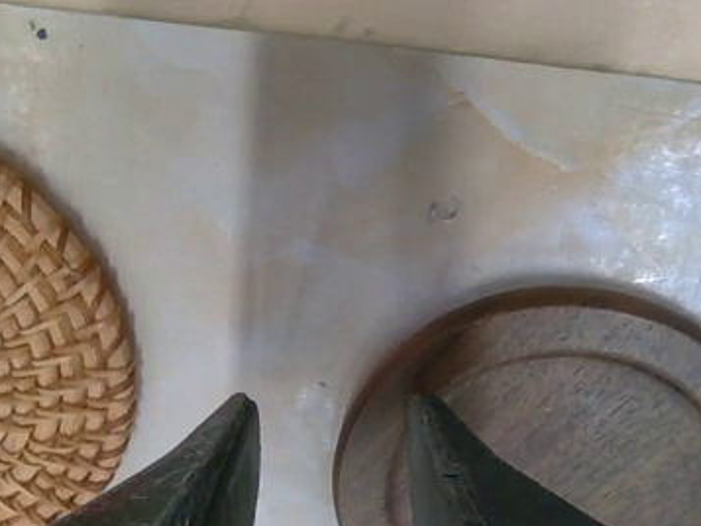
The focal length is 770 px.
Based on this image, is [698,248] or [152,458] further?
[152,458]

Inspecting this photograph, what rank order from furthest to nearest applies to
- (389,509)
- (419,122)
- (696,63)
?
(389,509) → (419,122) → (696,63)

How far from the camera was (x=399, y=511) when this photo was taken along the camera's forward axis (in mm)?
162

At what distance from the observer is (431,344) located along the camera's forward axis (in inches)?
5.78

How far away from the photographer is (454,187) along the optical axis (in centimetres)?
14.2

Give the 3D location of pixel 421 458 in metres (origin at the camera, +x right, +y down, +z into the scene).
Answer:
(0.011, 0.031, 0.120)

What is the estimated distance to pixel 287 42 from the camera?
0.448ft

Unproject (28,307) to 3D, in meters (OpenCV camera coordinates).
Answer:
(-0.064, 0.009, 0.154)

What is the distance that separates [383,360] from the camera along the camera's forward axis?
15.4cm

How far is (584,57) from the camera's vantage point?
0.082 m

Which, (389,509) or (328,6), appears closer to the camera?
(328,6)

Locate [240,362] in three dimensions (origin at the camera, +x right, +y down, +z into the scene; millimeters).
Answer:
(-23, 21, 158)

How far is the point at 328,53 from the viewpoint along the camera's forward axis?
13.7cm

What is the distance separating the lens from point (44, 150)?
5.82 inches

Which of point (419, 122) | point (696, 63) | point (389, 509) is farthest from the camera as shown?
point (389, 509)

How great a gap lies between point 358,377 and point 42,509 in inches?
3.10

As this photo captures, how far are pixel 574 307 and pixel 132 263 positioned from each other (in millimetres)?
86

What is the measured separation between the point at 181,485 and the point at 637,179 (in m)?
0.094

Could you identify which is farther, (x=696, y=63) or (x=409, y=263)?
(x=409, y=263)

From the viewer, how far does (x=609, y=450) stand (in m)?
0.149

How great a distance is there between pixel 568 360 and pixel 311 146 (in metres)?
0.063

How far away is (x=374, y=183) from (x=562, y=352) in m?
0.047

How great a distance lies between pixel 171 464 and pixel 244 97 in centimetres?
6.9
